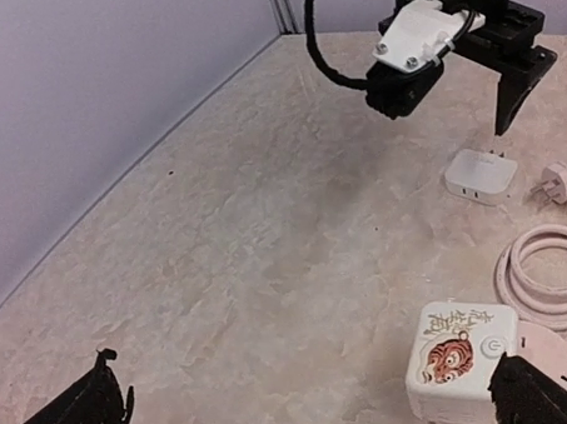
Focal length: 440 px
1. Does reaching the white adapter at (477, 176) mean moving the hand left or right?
right
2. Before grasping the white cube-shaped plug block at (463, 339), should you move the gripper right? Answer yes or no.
Yes.
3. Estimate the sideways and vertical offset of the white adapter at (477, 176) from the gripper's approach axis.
Right by 16.8 centimeters and down by 9.3 centimeters.
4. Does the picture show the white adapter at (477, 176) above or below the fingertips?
Above.
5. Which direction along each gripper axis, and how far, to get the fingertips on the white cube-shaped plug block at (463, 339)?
Right by 8.4 centimeters, down by 8.3 centimeters and forward by 8.7 centimeters.
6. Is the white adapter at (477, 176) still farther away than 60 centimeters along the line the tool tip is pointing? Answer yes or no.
No.
